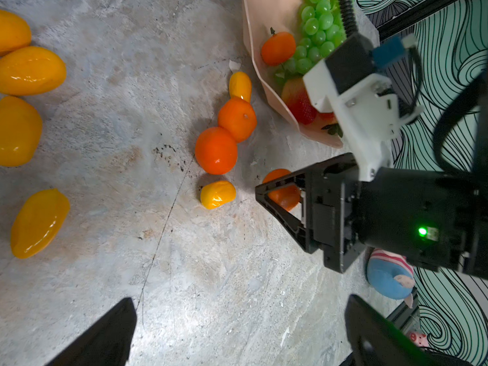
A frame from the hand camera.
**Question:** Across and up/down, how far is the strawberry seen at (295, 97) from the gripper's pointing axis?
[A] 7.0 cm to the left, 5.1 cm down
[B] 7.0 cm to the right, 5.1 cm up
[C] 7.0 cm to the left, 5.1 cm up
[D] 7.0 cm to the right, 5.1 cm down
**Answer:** B

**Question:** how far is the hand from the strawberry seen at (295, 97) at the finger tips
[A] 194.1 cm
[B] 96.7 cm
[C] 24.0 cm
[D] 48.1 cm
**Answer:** C

